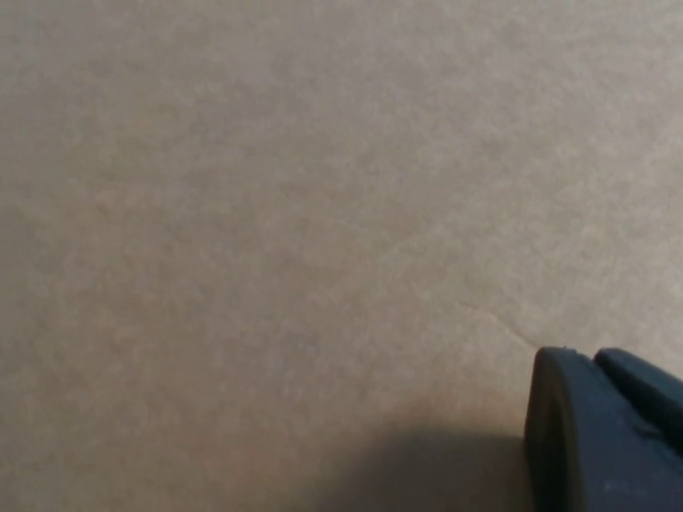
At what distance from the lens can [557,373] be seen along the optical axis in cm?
10.6

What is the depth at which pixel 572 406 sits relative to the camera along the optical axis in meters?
0.094

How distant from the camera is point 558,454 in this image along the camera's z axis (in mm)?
100

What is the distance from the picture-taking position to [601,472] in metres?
0.079

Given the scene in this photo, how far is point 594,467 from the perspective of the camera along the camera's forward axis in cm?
8.0

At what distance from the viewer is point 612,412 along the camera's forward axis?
93mm

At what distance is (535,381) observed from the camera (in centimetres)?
11.6

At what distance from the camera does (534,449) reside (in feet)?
0.379

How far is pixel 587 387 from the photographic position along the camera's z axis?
100 millimetres
